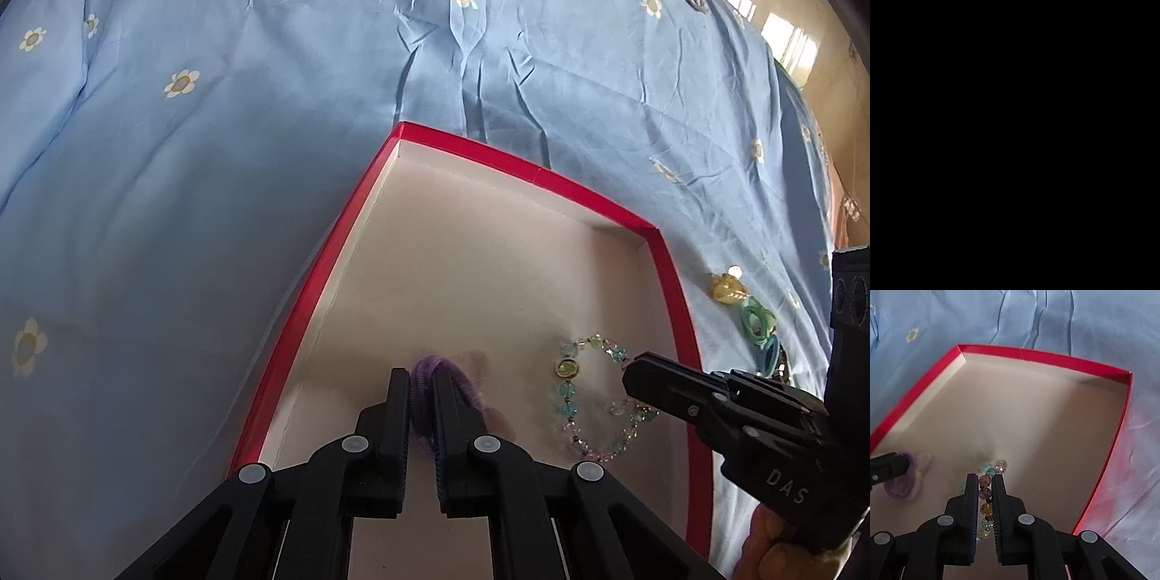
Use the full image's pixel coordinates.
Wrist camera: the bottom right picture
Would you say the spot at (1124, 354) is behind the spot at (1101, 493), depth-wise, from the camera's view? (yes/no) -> yes
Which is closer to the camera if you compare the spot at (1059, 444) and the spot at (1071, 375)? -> It looks like the spot at (1059, 444) is nearer.
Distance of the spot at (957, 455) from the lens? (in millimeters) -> 177 mm.
